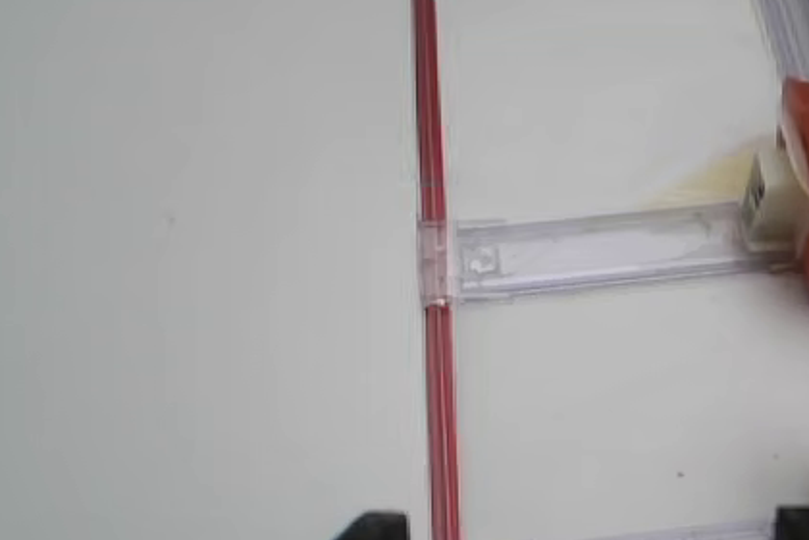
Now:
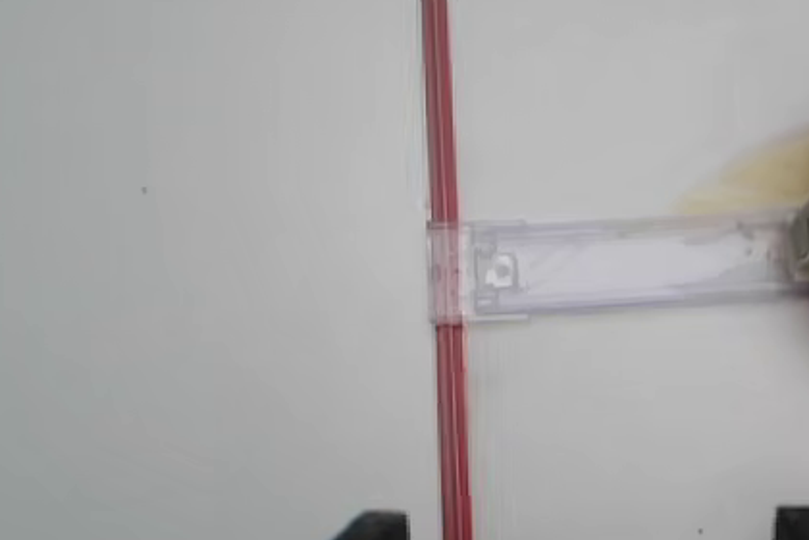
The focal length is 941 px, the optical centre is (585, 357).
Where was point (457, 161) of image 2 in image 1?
[444, 177]
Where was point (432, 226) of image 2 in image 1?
[422, 224]
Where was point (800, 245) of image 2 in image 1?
[750, 217]
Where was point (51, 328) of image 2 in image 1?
[67, 324]
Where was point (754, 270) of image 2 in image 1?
[713, 249]
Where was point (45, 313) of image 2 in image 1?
[63, 312]
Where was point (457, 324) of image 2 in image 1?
[444, 306]
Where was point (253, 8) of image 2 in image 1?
[270, 73]
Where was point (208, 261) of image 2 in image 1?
[218, 263]
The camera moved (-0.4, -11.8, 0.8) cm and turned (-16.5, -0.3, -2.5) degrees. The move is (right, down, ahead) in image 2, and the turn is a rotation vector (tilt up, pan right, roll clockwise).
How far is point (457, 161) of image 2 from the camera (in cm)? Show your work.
In image 1: (444, 177)
Lens distortion: small
Without the rotation = (444, 177) rotated by (16.5, 0.3, 2.5) degrees = (450, -136)
Disparity in y = -136 - 161 = -297 px
Pixels from centre = -136 - 357 = -493 px
Depth = (focal length · move down - pixels from centre · move ahead) / disparity = (941 · (-11.8) - (-493) · 0.8) / (-297) = (-11103.8 - (-394.4)) / (-297) = -10709.4 / (-297) = 36.1 cm
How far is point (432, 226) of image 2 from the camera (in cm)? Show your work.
In image 1: (422, 224)
Lens distortion: small
Without the rotation = (422, 224) rotated by (16.5, 0.3, 2.5) degrees = (426, -80)
Disparity in y = -80 - 226 = -306 px
Pixels from centre = -80 - 357 = -437 px
Depth = (focal length · move down - pixels from centre · move ahead) / disparity = (941 · (-11.8) - (-437) · 0.8) / (-306) = (-11103.8 - (-349.6)) / (-306) = -10754.2 / (-306) = 35.1 cm
